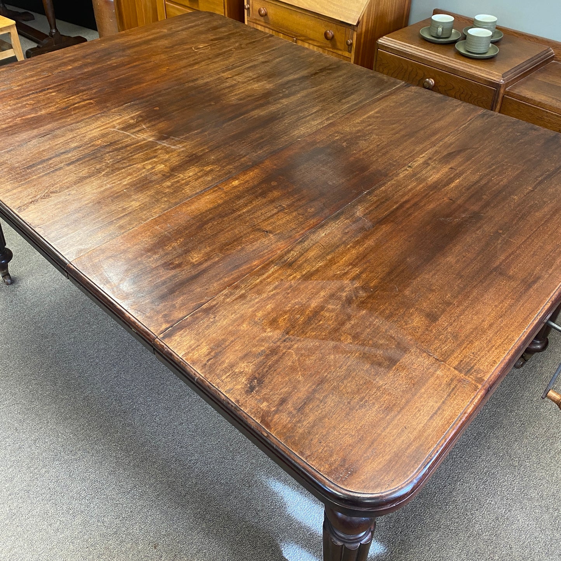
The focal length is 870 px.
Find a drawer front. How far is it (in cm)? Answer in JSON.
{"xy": [435, 79], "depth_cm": 288.5}
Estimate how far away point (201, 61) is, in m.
2.61
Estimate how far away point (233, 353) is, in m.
1.81
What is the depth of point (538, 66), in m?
2.87
